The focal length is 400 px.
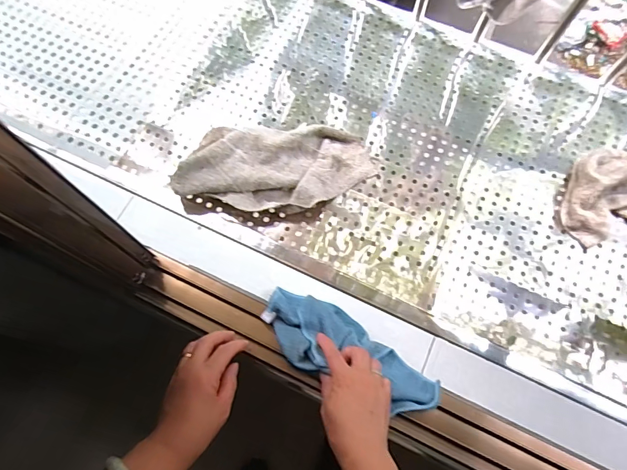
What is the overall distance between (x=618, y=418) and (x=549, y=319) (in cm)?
14.2

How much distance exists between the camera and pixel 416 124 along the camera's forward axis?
670 mm

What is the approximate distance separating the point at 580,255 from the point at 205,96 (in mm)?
643

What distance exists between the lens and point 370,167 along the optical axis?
2.087 ft

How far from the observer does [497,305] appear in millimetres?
565

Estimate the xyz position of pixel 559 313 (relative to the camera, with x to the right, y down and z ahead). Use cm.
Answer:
(34.6, 11.0, 55.8)

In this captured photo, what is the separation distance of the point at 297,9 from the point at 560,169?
21.16 inches

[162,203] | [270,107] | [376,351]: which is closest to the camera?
[376,351]

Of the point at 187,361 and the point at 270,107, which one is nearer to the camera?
the point at 187,361

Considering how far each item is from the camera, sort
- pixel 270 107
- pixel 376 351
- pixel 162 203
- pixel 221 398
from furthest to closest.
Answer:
pixel 270 107 > pixel 162 203 > pixel 376 351 > pixel 221 398

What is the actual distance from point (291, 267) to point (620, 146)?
555 mm

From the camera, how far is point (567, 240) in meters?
0.594

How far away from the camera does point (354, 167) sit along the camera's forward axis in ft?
2.078

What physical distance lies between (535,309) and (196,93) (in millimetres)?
632

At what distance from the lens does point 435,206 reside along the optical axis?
2.011ft

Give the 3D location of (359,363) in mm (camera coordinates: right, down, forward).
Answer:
(54, 153, 471)

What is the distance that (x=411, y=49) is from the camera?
71.6 centimetres

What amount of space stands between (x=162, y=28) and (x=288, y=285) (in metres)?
0.537

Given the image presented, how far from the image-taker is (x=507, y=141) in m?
0.659

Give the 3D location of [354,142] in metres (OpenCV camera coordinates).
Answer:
(0.066, -0.150, 0.646)

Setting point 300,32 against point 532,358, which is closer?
point 532,358

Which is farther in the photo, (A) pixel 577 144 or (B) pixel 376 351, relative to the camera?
(A) pixel 577 144

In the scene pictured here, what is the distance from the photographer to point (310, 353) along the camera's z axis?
19.14 inches
